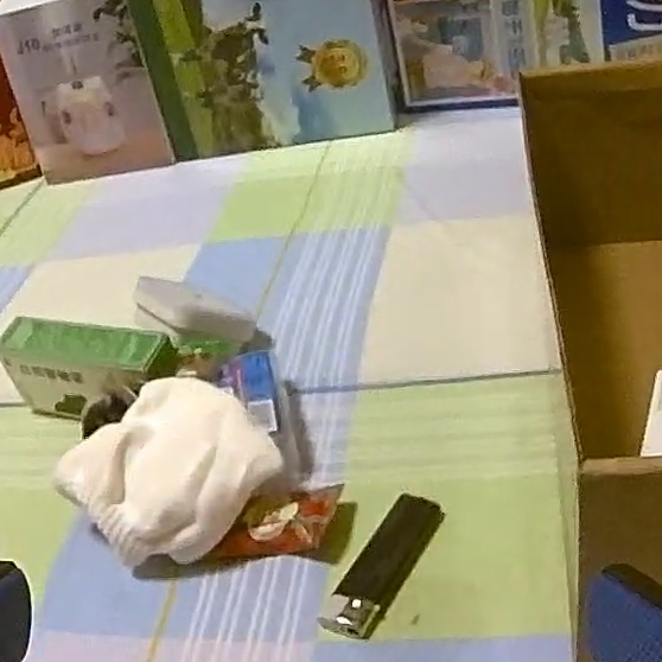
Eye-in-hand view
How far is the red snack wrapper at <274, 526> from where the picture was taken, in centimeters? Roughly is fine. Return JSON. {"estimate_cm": 41}
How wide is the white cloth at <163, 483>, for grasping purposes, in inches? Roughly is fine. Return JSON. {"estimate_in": 4}
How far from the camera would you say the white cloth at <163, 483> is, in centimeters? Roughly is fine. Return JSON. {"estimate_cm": 41}
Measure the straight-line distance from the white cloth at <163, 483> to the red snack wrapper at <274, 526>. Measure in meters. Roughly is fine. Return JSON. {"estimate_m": 0.06}
